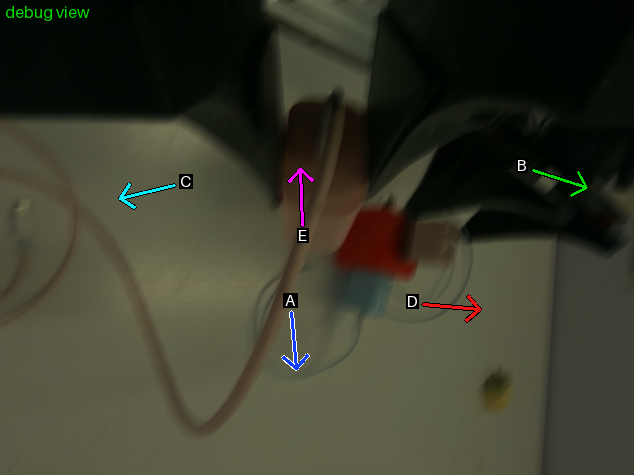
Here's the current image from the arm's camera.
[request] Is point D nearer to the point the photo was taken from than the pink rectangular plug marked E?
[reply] No.
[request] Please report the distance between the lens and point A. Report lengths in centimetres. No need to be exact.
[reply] 37 centimeters.
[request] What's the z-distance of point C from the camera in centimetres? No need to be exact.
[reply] 27 centimeters.
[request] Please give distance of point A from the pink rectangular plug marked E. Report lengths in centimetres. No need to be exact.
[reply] 29 centimeters.
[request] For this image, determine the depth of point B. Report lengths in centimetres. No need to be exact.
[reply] 24 centimeters.
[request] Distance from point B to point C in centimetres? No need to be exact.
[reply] 31 centimeters.
